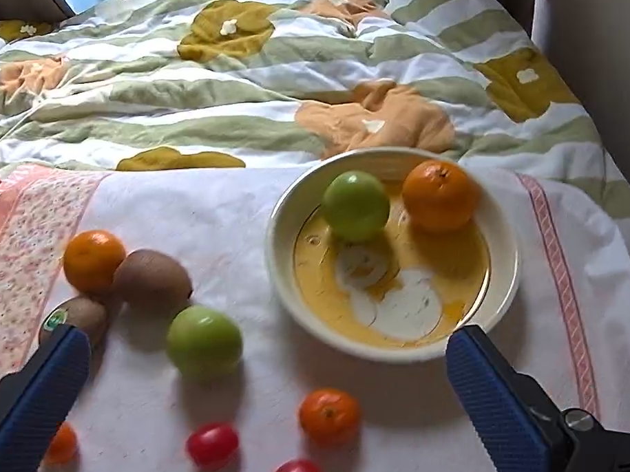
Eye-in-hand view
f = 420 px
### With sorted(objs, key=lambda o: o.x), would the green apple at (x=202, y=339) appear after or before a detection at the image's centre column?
before

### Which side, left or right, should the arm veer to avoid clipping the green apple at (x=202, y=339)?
right

